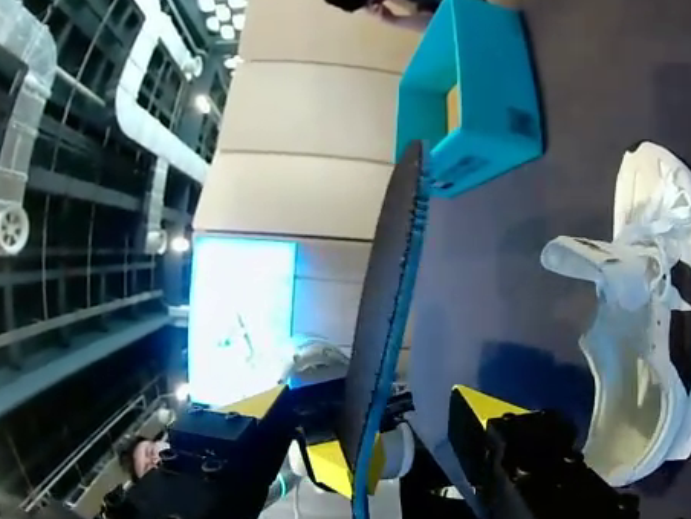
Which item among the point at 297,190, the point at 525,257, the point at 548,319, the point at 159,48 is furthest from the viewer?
the point at 159,48

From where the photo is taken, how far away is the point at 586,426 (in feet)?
0.845

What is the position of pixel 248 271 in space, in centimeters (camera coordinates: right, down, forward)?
(-57.6, 6.9, 185.0)

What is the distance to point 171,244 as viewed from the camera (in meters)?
5.941

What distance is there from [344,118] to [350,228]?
0.869 meters

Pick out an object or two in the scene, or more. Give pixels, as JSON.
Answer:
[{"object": "insole", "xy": [389, 306]}]

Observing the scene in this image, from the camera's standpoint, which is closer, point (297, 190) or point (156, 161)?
point (297, 190)

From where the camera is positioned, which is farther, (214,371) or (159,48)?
(159,48)

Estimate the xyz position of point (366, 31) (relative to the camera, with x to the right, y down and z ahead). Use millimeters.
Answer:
(125, -1839, 2127)

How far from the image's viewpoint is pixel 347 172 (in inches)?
86.05

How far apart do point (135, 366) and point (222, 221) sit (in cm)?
527.4

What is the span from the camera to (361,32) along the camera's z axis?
2130 mm

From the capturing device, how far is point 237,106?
2.170 meters

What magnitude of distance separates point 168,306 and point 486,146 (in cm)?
690.8

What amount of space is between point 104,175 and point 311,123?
4.159m

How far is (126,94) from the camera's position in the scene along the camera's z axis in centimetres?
354.8

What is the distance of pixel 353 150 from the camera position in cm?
223.2

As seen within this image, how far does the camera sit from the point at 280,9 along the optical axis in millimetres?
2011
